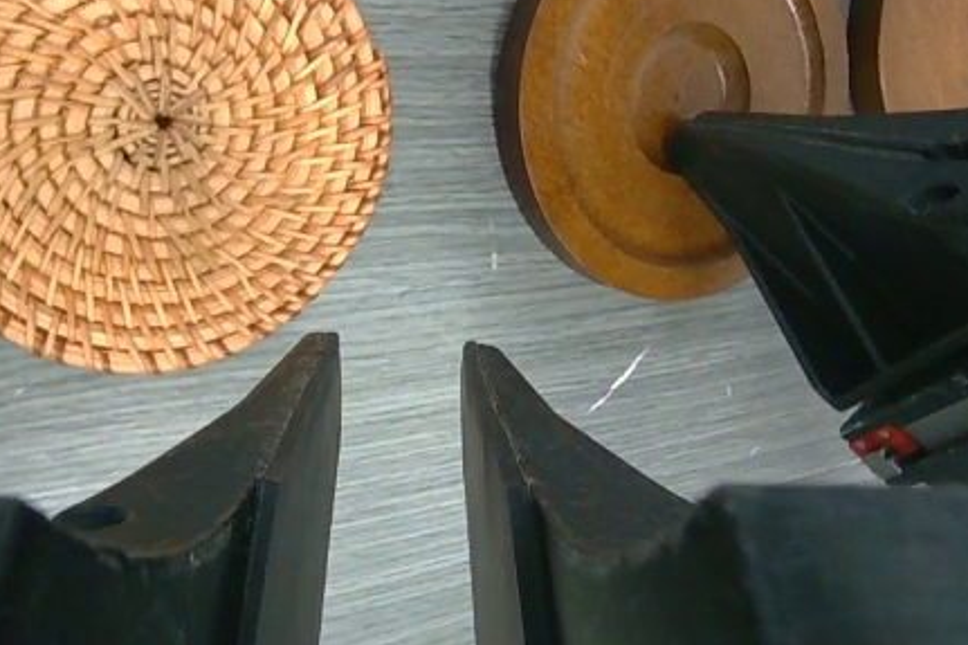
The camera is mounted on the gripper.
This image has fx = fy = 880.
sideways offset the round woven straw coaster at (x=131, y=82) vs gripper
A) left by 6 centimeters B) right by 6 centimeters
A
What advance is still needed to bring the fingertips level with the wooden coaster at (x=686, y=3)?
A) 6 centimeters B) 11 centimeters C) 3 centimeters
B
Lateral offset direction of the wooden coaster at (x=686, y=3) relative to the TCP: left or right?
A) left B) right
B
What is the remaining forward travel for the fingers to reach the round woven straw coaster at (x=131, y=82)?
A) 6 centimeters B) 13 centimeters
A
